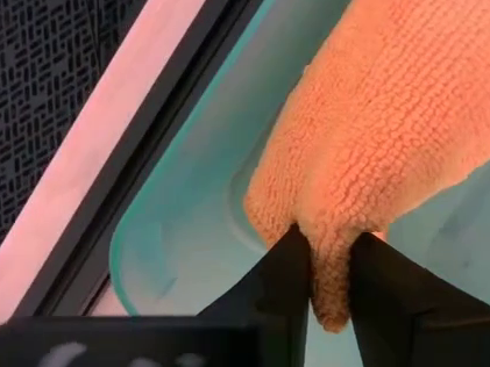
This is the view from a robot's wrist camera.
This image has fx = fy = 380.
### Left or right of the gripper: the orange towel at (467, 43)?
right

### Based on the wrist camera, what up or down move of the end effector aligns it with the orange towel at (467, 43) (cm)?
5.4 cm up

